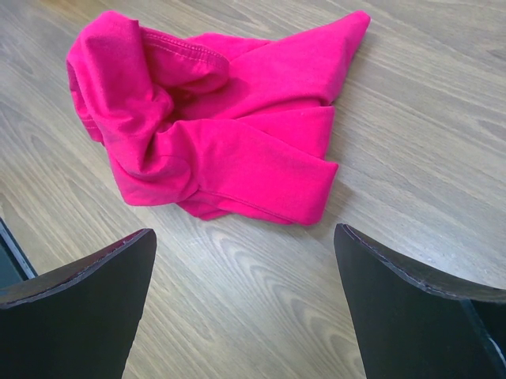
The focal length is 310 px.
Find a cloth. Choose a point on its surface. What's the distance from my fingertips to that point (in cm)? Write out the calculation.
Where the fingertips would meet: pixel (243, 232), depth ≈ 14.9 cm
Cloth: pixel (211, 124), depth ≈ 26.2 cm
Ahead = object depth − fingertip depth = 26.2 − 14.9 = 11.3 cm
Right of the fingertips ≈ -3.1 cm
Down from the fingertips ≈ -7.6 cm
Straight-line distance = √(ahead² + right² + down²) = √(11.3² + (-3.1)² + (-7.6)²) = 14.0 cm
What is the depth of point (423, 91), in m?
0.268
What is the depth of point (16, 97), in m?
0.479
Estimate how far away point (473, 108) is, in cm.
25.1
